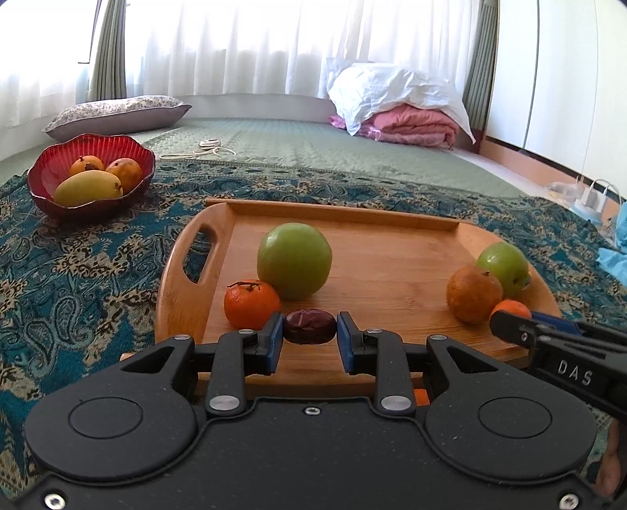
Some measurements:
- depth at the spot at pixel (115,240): 27.4 cm
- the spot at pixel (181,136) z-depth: 89.6 cm
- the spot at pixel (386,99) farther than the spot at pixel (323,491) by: 116.4 cm
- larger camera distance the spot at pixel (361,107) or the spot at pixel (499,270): the spot at pixel (361,107)
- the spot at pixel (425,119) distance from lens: 120.9 cm
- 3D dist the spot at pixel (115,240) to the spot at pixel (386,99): 127.7 cm
